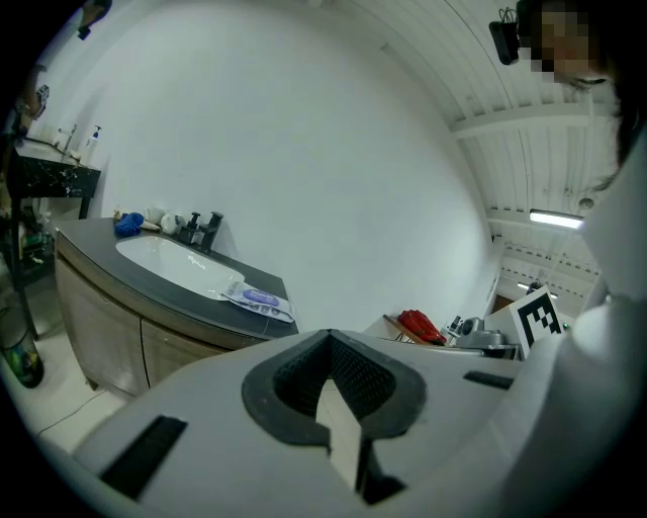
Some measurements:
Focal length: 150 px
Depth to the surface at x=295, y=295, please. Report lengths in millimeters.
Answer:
It's roughly 818mm from the lens.
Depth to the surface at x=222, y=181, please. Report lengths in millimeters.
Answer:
It's roughly 562mm from the lens.
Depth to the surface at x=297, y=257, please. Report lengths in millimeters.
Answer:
It's roughly 775mm from the lens.
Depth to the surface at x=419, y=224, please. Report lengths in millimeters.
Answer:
It's roughly 1022mm from the lens.
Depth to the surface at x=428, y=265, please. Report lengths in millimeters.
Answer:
It's roughly 1177mm from the lens.
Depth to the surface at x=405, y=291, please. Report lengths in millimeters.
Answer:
It's roughly 1147mm from the lens.
